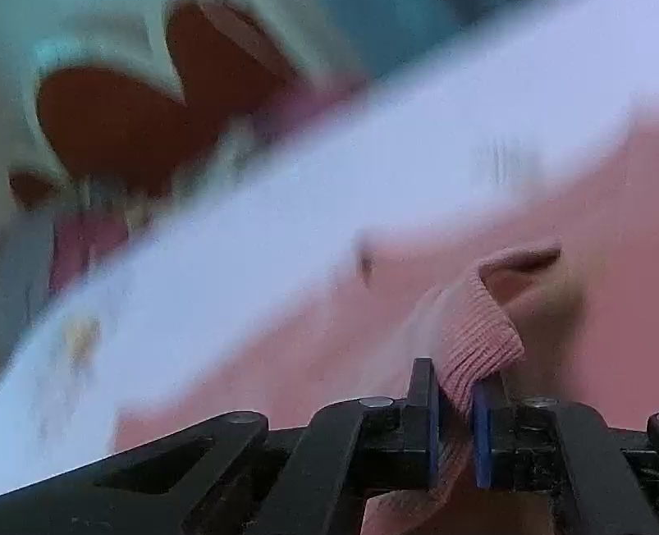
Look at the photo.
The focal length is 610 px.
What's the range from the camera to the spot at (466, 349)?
0.139 meters
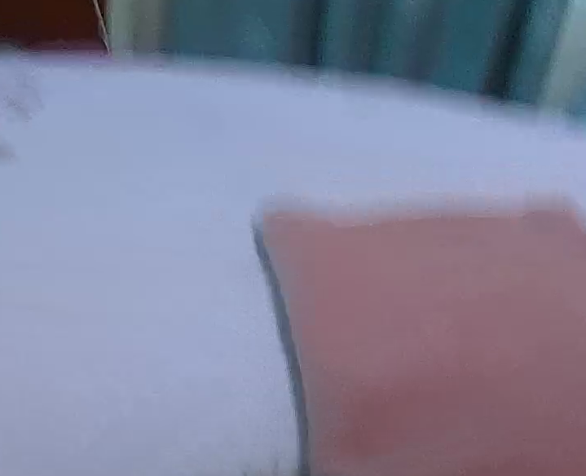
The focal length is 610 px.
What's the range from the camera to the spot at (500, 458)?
0.178 meters
